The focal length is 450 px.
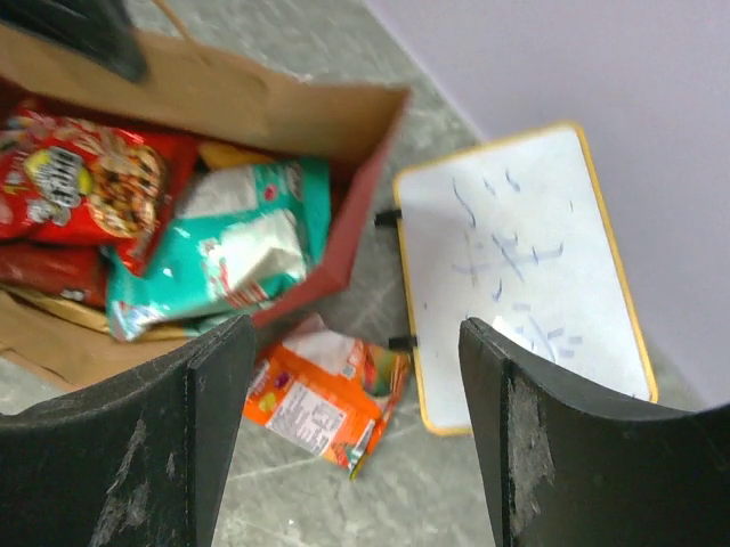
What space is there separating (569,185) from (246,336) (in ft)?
1.332

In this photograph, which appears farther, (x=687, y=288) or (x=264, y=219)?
(x=687, y=288)

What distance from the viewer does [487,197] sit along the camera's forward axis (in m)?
0.484

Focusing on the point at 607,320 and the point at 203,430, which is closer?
the point at 203,430

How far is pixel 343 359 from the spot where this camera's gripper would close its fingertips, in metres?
0.295

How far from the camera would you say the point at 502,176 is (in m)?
0.484

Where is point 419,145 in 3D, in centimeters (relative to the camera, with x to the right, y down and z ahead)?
(6.0, -16.6, 59.5)

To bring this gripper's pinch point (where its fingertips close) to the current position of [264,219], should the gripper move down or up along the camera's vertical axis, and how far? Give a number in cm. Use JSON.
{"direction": "up", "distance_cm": 5.4}

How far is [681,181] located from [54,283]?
0.535 meters

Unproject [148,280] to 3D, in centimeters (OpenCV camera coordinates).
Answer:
(-15.7, 0.7, 31.2)

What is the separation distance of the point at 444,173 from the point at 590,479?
474 millimetres

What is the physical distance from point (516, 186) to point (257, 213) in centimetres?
28.1

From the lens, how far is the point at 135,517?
7.7cm

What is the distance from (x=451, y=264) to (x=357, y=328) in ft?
0.403

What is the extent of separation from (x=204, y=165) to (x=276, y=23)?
373 mm

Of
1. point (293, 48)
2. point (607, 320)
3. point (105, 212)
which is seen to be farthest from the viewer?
point (293, 48)

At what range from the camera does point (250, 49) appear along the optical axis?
598 millimetres

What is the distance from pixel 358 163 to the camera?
34.3cm

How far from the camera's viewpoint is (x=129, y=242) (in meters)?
0.303

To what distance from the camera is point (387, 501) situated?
0.438 meters

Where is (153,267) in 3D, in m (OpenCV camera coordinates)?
(-0.155, -0.002, 0.315)

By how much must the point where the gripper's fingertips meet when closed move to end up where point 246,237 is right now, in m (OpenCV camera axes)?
(-0.088, -0.040, 0.174)

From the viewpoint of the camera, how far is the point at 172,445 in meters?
0.090

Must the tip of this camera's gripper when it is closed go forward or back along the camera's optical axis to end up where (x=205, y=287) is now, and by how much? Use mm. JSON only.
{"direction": "forward", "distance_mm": 164}

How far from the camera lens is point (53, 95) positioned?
0.925 ft

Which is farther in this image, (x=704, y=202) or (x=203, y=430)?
(x=704, y=202)

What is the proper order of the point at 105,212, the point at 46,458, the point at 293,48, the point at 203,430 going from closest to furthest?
the point at 46,458 < the point at 203,430 < the point at 105,212 < the point at 293,48
